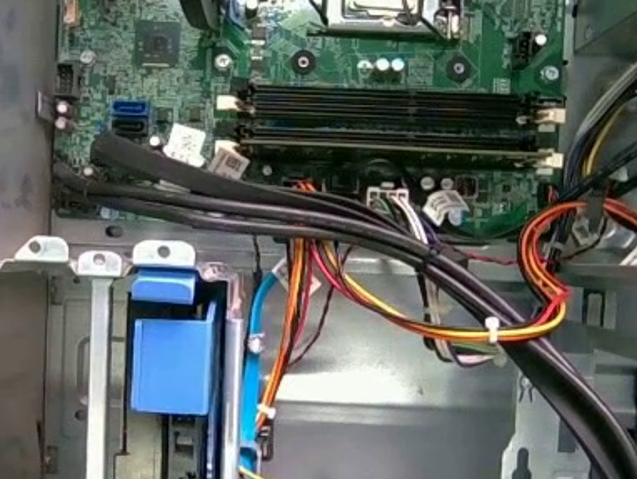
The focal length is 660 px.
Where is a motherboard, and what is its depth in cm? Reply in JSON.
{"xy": [346, 27], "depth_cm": 31.3}
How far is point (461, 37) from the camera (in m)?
0.315
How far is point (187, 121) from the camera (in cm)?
32.0
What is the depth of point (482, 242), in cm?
32.2
